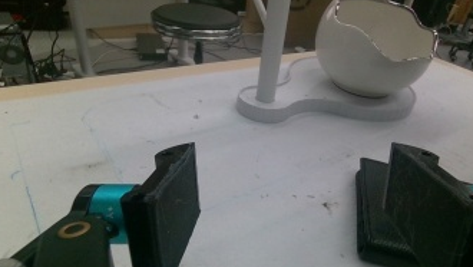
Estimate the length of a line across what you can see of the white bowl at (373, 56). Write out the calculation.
Real span ≈ 12.5 cm
Edges: (323, 16), (420, 75)
Span in pixels = sqrt((420 - 323)^2 + (75 - 16)^2) = 114 px
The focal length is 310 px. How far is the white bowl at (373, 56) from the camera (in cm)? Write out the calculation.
Depth = focal length * real span / span in pixels = 310 * 12.5 / 114 = 34.0 cm
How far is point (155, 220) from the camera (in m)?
0.072
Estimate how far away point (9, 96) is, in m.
0.291
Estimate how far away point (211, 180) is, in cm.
23.7
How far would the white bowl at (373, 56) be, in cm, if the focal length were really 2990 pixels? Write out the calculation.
Depth = focal length * real span / span in pixels = 2990 * 12.5 / 114 = 327.9 cm
